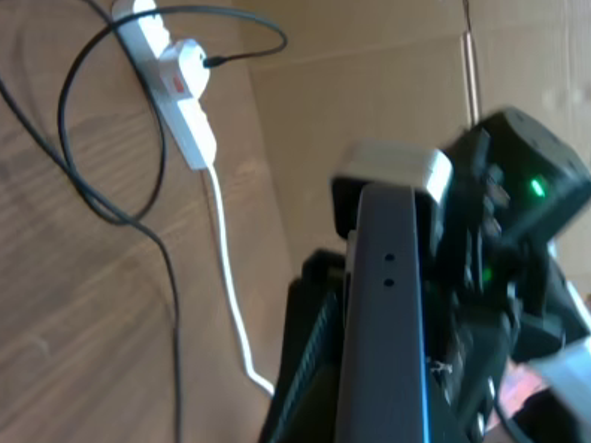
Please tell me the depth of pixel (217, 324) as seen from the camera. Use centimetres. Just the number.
62.9
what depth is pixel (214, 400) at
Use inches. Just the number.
22.9
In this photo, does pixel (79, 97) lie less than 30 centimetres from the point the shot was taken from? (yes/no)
no
